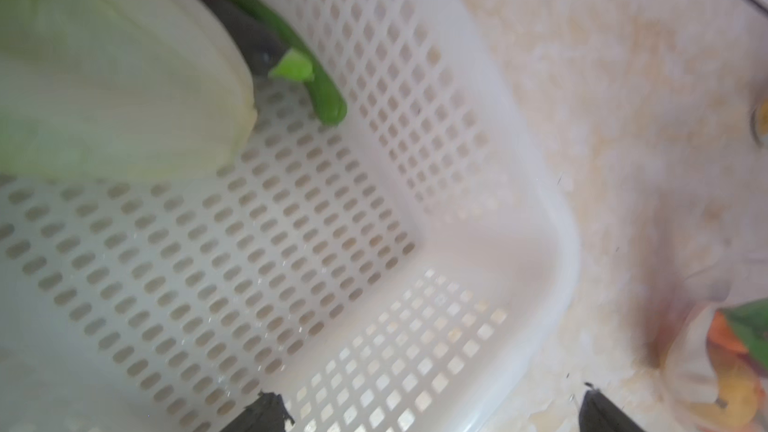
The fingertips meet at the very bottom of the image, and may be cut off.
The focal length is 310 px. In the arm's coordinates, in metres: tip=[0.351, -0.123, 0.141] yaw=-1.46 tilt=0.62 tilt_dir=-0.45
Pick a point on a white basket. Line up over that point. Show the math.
White basket: pixel (356, 276)
Spot straight below the gripper: (361, 325)
Offset right in the image ≈ -0.002 m
Offset up in the image ≈ 0.029 m
Image right, in the arm's axes = (cos(yaw), sin(yaw)) = (cos(-1.46), sin(-1.46)) = (0.111, -0.994)
Image up, in the arm's axes = (-sin(yaw), cos(yaw)) = (0.994, 0.111)
Move = offset right × image right + offset up × image up = -0.002 × (0.111, -0.994) + 0.029 × (0.994, 0.111) = (0.029, 0.005) m
Target = tip + move = (0.351, -0.123) + (0.029, 0.005) = (0.380, -0.118) m
Length of the move = √(0.029² + 0.005²) = 0.029 m
Already lined up (within 0.02 m)? 0.029 ≥ 0.02, so no
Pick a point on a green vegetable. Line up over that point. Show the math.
Green vegetable: pixel (329, 105)
Spot straight below the gripper: (361, 325)
Offset right in the image ≈ -0.022 m
Offset up in the image ≈ 0.128 m
Image right, in the arm's axes = (cos(yaw), sin(yaw)) = (cos(-1.46), sin(-1.46)) = (0.111, -0.994)
Image up, in the arm's axes = (-sin(yaw), cos(yaw)) = (0.994, 0.111)
Move = offset right × image right + offset up × image up = -0.022 × (0.111, -0.994) + 0.128 × (0.994, 0.111) = (0.125, 0.036) m
Target = tip + move = (0.351, -0.123) + (0.125, 0.036) = (0.476, -0.087) m
Length of the move = √(0.125² + 0.036²) = 0.130 m
Already lined up (within 0.02 m)? 0.130 ≥ 0.02, so no
